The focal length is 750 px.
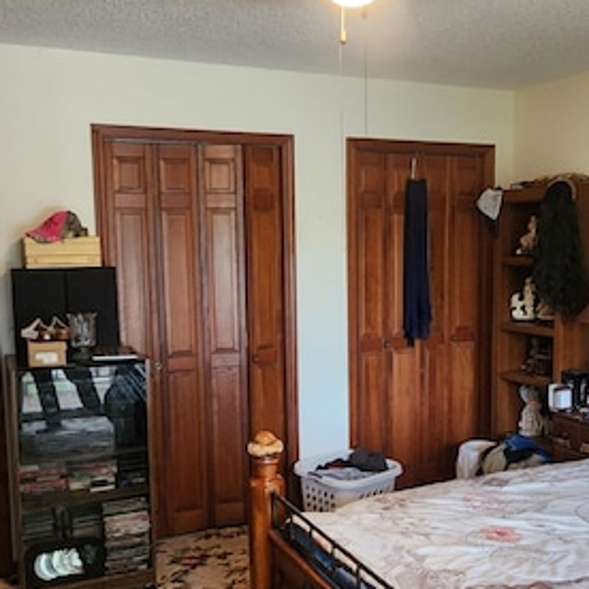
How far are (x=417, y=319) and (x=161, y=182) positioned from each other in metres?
1.68

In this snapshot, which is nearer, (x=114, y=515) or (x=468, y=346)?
(x=114, y=515)

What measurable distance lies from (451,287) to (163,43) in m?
2.23

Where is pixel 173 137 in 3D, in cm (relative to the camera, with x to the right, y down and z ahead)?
(-62, -80, 395)

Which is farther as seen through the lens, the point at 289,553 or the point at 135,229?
the point at 135,229

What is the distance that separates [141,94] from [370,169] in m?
1.37

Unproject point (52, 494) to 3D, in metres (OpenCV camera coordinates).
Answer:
(-1.08, 0.90, 3.33)

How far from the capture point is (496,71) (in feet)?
13.8

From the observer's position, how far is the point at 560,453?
12.7 ft

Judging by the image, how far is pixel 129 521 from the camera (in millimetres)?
3407

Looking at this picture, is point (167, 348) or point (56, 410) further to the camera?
point (167, 348)

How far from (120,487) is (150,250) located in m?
1.25

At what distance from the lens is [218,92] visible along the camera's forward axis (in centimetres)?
401

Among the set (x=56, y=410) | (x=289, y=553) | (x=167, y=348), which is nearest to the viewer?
(x=289, y=553)

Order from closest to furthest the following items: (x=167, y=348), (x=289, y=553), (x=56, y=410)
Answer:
(x=289, y=553) < (x=56, y=410) < (x=167, y=348)

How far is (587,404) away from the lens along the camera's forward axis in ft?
12.6

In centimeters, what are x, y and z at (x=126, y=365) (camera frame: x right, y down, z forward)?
(-75, 33, 340)

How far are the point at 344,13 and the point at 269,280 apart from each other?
161 centimetres

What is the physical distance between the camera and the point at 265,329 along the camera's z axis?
14.0ft

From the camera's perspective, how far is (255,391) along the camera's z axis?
4256 millimetres

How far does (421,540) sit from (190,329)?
7.28ft

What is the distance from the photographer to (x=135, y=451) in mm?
3444

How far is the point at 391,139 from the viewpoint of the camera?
4430 mm
